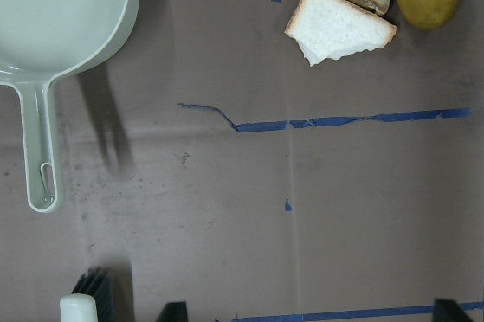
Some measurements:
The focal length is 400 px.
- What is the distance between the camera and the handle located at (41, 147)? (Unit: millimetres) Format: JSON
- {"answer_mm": 390}
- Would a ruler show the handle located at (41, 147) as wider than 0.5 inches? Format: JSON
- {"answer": true}
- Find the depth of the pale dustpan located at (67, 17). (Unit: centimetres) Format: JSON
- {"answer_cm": 44}
